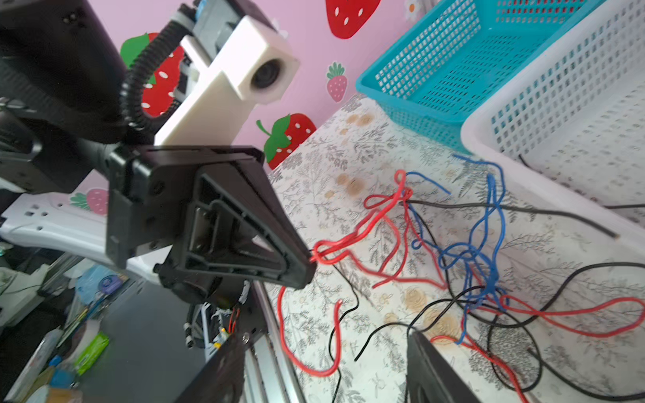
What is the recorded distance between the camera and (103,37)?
15.5 cm

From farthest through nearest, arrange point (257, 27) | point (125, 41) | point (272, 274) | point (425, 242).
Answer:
point (125, 41) > point (425, 242) > point (272, 274) > point (257, 27)

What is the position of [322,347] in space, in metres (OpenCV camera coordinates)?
(0.000, 0.182, 0.358)

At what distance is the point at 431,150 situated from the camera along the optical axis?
17.71 inches

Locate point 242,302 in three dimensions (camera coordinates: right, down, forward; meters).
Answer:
(-0.135, 0.161, 0.456)

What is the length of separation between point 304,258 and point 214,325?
40.6 centimetres

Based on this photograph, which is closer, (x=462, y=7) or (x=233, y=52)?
(x=233, y=52)

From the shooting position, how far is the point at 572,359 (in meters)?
0.236

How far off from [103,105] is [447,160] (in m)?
0.424

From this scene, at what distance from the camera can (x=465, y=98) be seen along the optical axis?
472 millimetres

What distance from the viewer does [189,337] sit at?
1.538 feet

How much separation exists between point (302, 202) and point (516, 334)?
386 millimetres

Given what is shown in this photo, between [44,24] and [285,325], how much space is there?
1.260 feet

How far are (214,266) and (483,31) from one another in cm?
66.4

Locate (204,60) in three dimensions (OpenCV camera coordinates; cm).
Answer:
(-5.9, -6.7, 13.4)

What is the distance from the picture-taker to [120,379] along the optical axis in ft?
1.688

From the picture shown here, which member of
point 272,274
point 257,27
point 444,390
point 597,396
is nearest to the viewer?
point 444,390

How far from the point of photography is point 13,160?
0.596 feet

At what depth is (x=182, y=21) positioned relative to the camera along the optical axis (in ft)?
0.467

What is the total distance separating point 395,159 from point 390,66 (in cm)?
17.3

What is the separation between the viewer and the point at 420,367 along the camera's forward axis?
0.079 meters

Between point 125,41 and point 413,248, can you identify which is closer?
point 413,248
